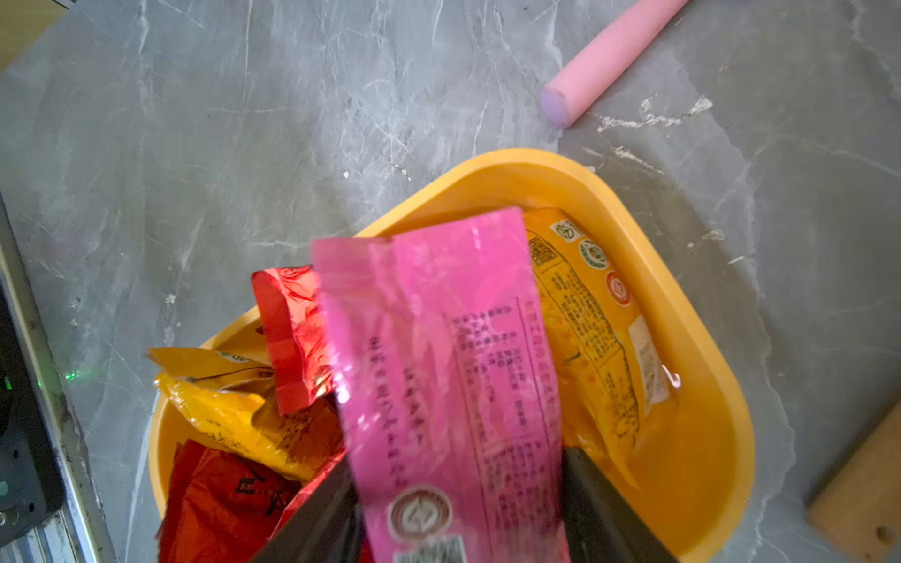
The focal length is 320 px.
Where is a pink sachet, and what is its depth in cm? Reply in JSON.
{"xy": [442, 364], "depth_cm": 7.6}
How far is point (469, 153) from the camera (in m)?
0.203
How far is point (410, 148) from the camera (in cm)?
21.1
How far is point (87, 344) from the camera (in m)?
0.252
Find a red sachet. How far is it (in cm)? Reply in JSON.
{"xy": [286, 288], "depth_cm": 12.3}
